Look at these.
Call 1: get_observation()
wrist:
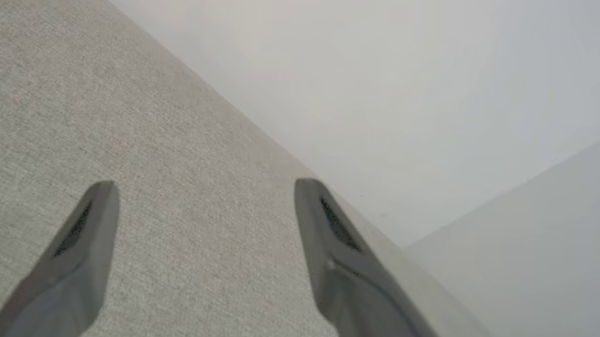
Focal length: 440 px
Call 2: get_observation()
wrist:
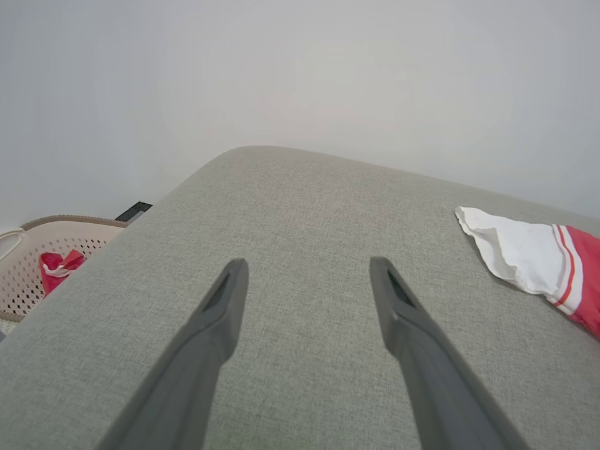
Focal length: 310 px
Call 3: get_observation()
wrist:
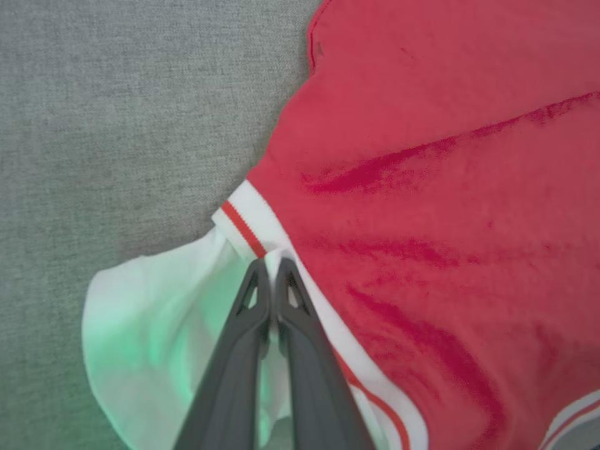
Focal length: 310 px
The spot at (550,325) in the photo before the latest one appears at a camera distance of 0.242 m.
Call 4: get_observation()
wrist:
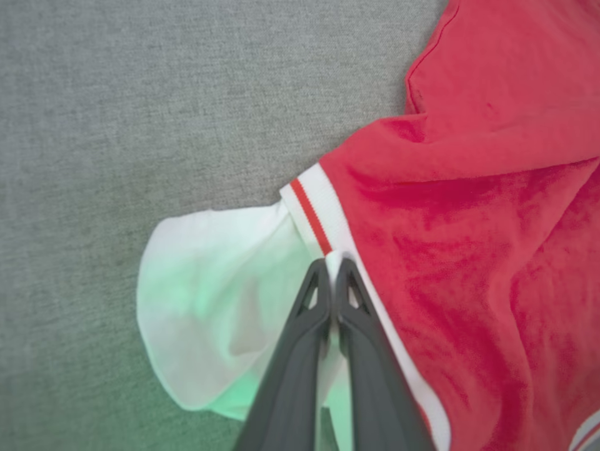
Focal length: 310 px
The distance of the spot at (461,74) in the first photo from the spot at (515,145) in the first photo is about 0.187 m.
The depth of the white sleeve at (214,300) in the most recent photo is 0.121 m.
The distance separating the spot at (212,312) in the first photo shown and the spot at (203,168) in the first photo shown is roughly 0.102 m.
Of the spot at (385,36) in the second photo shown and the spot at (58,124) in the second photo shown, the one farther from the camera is the spot at (58,124) in the second photo shown.
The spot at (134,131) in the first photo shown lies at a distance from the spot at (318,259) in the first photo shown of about 0.223 m.
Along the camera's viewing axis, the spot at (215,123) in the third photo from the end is 0.697 m out.
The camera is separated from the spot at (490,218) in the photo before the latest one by 0.168 m.
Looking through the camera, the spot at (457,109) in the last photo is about 0.158 m away.
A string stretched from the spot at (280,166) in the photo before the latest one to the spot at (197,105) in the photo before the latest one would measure 0.051 m.
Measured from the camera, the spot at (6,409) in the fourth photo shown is 0.120 m away.
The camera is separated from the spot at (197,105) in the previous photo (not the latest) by 0.139 m.
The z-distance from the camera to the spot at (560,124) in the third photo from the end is 0.516 m.
